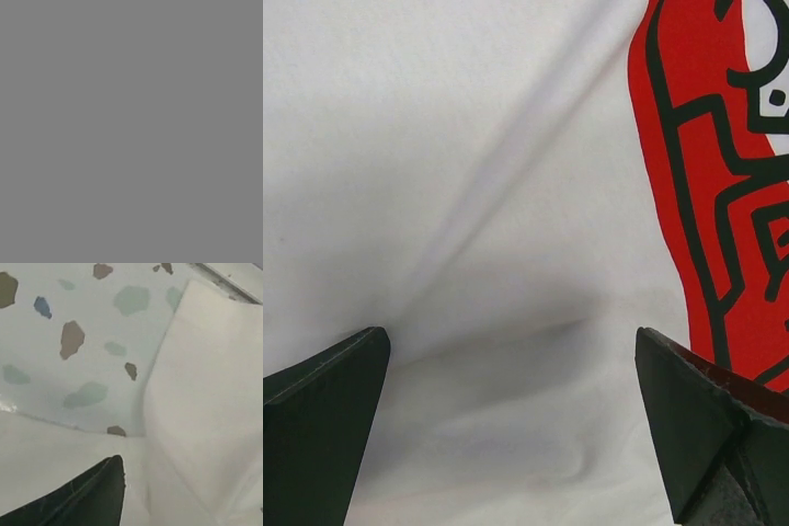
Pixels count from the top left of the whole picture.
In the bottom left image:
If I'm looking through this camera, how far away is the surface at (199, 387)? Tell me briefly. In this image, the depth of the surface at (199, 387) is roughly 0.259m.
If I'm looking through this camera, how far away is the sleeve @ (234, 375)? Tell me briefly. In this image, the depth of the sleeve @ (234, 375) is roughly 0.264m.
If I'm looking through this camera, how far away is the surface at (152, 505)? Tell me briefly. In this image, the depth of the surface at (152, 505) is roughly 0.247m.
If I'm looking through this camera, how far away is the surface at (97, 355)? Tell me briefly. In this image, the depth of the surface at (97, 355) is roughly 0.248m.
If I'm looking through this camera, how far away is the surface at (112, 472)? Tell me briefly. In this image, the depth of the surface at (112, 472) is roughly 0.135m.
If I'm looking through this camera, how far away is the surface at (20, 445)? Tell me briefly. In this image, the depth of the surface at (20, 445) is roughly 0.237m.
